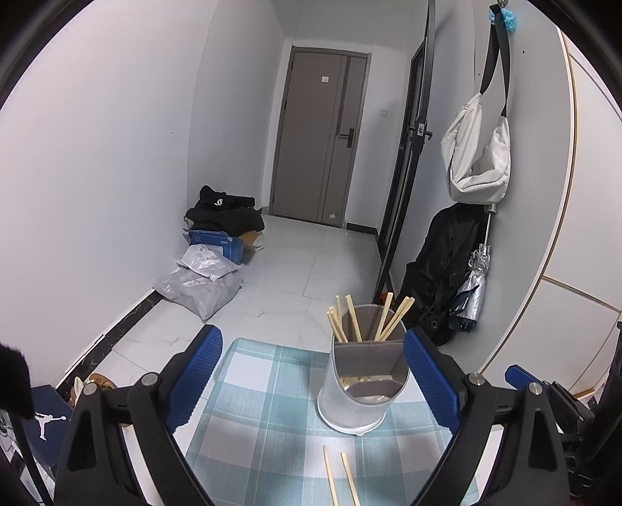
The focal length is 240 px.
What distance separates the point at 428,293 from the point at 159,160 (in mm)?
1207

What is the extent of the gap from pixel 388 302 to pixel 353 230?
94.84 inches

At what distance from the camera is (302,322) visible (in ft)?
3.840

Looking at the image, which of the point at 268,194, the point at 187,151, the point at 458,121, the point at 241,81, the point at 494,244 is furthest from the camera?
the point at 268,194

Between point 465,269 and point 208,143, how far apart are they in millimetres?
1493

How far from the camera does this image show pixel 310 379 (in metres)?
0.398

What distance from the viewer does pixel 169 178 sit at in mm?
1002

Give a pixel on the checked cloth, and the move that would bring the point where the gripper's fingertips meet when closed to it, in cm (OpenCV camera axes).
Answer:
(268, 389), offset (-7.0, 17.4, 23.3)

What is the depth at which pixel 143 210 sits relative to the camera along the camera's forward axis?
878 millimetres

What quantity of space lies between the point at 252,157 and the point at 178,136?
114.1 cm

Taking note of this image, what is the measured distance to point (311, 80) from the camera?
6.447 ft

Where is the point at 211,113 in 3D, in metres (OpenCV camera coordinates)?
(-0.610, -0.938, 1.168)

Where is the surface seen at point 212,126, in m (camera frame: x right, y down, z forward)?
(-0.617, -0.879, 1.242)

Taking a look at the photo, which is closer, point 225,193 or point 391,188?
point 225,193

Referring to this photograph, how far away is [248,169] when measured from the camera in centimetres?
203.3

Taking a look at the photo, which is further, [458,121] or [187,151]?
[187,151]

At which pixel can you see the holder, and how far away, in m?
[364,373], 0.316 m

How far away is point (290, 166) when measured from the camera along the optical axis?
8.016 ft

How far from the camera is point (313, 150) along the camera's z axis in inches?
91.67
